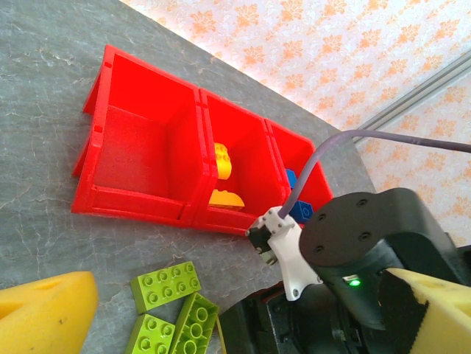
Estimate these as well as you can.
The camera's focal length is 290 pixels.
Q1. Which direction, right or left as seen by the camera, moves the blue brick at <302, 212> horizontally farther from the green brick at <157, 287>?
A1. right

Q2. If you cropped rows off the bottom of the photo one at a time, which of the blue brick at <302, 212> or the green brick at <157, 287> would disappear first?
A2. the green brick

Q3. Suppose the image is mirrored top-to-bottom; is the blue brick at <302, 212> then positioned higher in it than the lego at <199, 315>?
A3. no

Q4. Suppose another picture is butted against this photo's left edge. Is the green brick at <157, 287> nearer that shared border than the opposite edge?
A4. yes

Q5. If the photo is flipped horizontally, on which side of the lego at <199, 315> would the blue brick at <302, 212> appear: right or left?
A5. left

